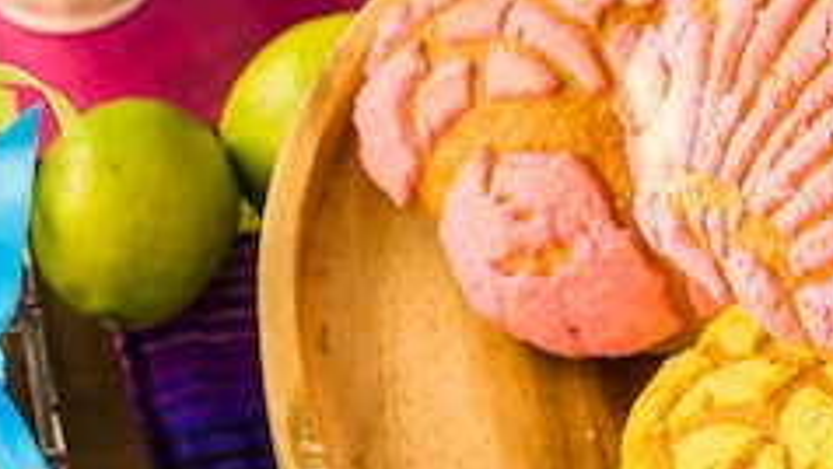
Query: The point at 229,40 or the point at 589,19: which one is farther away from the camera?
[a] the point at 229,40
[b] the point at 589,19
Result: a
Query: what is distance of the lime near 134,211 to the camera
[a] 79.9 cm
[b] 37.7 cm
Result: a
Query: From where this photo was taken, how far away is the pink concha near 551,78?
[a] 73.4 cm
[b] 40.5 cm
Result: a
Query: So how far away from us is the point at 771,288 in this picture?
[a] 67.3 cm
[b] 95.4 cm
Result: a
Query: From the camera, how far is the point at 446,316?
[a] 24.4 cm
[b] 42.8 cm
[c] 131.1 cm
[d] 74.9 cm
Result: d
